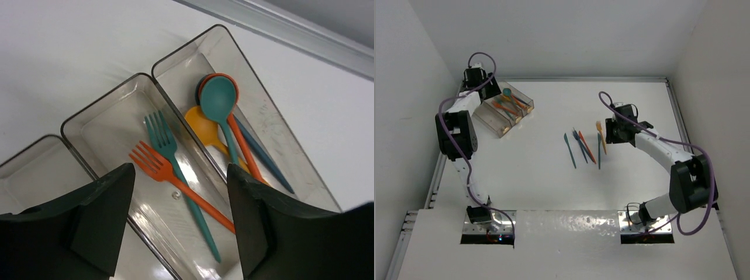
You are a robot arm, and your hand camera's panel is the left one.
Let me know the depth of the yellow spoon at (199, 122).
About 9.2 inches.
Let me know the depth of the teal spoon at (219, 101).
About 9.0 inches.
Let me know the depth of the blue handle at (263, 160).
About 10.3 inches.
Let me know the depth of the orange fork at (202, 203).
About 9.5 inches.
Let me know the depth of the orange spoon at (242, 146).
About 9.6 inches.
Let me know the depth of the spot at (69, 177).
About 8.5 inches.
